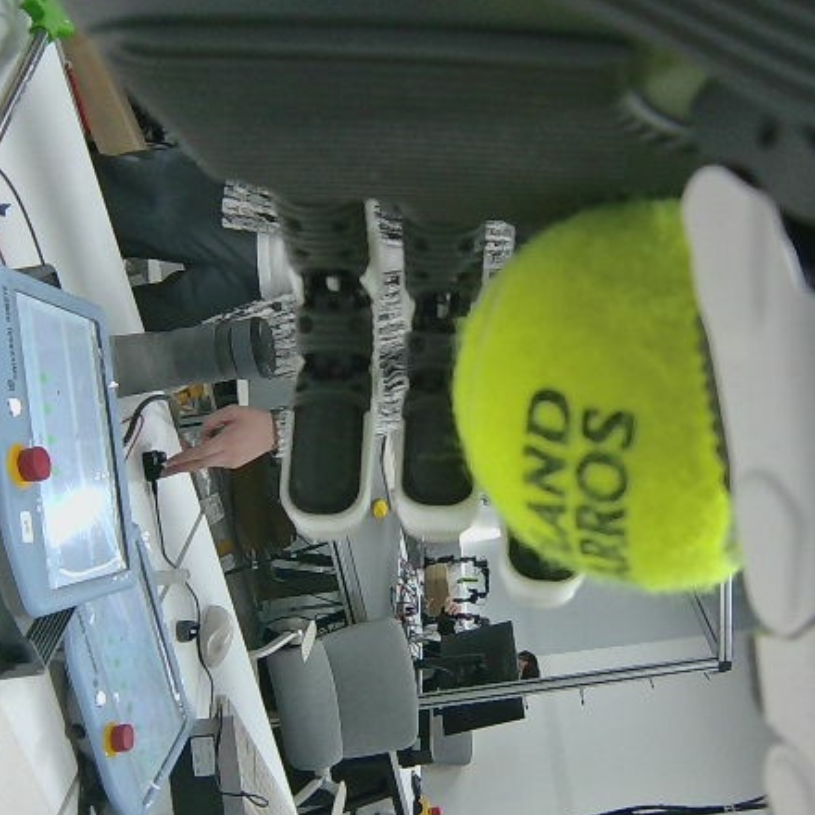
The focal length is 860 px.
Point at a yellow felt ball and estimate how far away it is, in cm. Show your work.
Position in the image: (595, 401)
Endpoints: (555, 224), (613, 580)
Apparent span = √((613 - 555)² + (580 - 224)²) = 361 px
Actual span ≈ 4.8 cm
Distance from the camera = focal length × actual span / apparent span = 860 × 4.8 / 361 = 11.4 cm
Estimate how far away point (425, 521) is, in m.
0.184
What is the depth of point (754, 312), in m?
0.075
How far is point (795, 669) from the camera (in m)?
0.081
